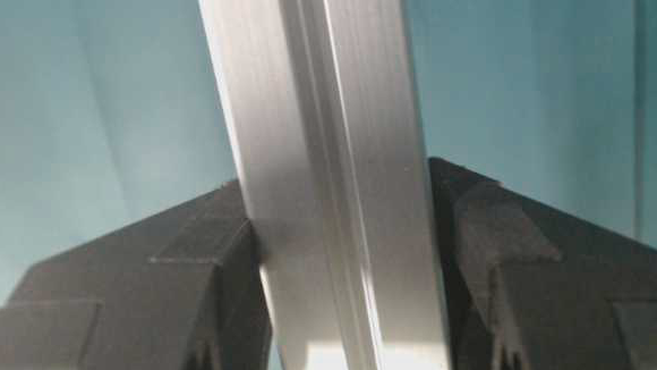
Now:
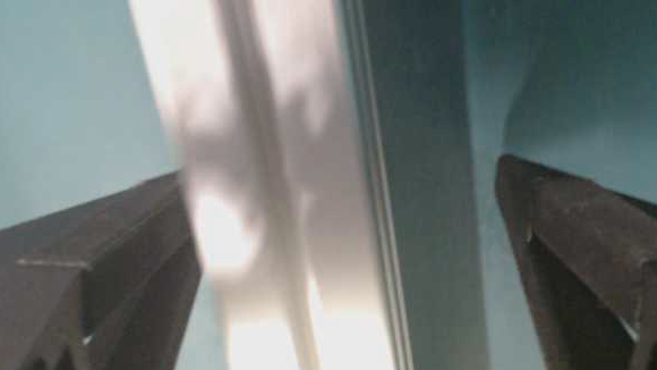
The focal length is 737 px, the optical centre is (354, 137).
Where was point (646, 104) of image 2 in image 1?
out of view
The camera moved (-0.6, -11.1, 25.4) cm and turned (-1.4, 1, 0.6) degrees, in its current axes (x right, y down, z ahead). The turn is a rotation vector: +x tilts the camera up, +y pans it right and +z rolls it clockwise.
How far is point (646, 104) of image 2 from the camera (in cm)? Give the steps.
Match in image 1: out of view, so can't triangulate
Depth ~ 16.6 cm
